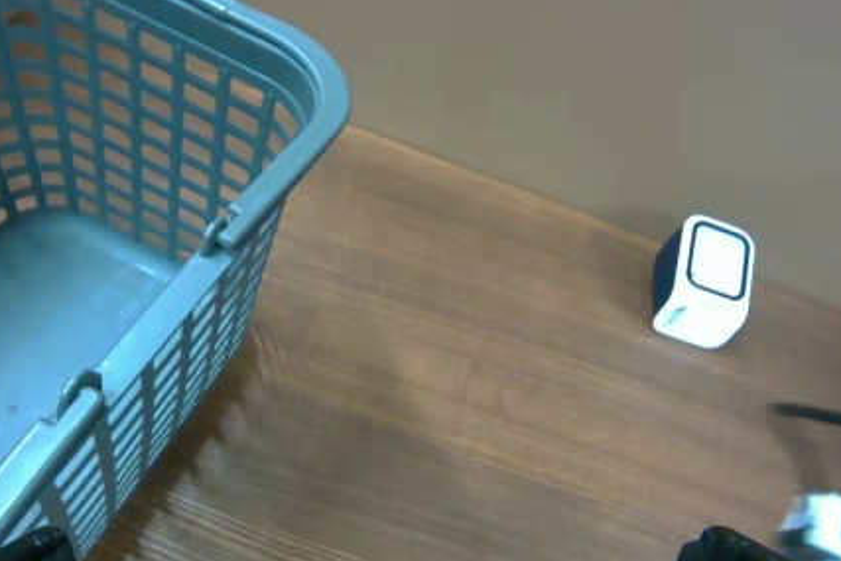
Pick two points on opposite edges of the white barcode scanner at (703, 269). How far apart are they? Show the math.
Physical span ≈ 14.4 cm
Edges: (695, 344), (709, 217)
Span in the image = √((709 - 695)² + (344 - 217)²) = 128 px
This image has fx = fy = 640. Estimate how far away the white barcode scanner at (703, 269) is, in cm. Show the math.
Distance from the camera = focal length · physical span / span in the image = 640 · 14.4 / 128 = 72.0 cm
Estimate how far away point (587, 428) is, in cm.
63.2
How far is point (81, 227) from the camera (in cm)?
60.2
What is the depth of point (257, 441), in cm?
54.2
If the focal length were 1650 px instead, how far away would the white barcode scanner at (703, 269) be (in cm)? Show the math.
Distance from the camera = focal length · physical span / span in the image = 1650 · 14.4 / 128 = 185.6 cm
